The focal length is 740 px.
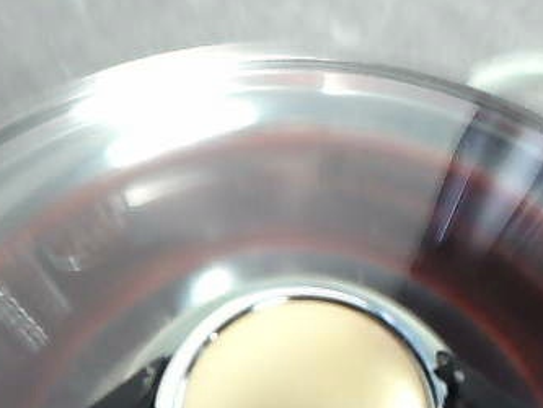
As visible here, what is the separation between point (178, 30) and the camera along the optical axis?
39.6 centimetres

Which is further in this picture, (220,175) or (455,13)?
(455,13)

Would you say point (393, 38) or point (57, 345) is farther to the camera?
point (393, 38)

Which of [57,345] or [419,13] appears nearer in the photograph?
[57,345]

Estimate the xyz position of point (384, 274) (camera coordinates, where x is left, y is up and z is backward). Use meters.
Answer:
(-0.035, -0.022, -0.229)

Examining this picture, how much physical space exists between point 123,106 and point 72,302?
59 mm

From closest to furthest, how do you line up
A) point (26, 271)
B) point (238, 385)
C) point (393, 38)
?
1. point (238, 385)
2. point (26, 271)
3. point (393, 38)

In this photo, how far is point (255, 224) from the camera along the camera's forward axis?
0.749 ft

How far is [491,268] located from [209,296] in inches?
3.40

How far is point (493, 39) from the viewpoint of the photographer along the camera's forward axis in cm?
39.4

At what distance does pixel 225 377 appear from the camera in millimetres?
111

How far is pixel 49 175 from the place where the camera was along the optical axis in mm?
210

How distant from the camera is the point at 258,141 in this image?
0.222 meters

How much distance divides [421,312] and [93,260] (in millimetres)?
101

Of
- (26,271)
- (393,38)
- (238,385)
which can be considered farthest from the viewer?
(393,38)

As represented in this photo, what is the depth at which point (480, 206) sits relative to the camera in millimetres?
220

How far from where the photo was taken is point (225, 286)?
0.227m

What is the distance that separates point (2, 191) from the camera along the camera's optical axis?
0.674 ft

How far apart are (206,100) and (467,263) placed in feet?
0.305

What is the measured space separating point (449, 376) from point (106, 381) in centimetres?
13.1

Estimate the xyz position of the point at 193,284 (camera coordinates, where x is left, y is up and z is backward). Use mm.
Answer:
(24, -25, -228)

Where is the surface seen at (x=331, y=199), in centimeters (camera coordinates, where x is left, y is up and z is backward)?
(-1.9, 0.1, -22.8)

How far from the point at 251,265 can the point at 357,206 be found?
38 millimetres
